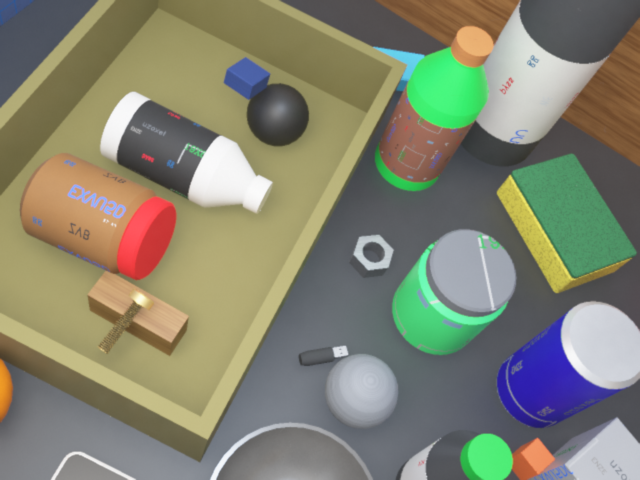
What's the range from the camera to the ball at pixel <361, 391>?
553 mm
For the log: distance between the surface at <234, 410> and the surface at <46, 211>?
205 mm
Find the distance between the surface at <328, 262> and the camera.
659 mm
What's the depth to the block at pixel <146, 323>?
564 mm
